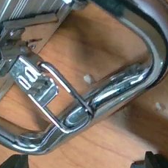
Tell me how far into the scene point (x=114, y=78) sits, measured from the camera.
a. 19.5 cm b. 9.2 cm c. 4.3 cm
b.
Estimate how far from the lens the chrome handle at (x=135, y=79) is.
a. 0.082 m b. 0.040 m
a.
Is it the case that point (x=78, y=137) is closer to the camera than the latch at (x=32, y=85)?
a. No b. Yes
a.
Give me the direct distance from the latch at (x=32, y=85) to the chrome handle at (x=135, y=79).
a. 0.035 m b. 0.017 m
a.
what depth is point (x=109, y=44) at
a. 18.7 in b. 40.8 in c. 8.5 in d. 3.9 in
d.
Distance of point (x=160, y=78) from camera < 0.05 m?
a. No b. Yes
a.
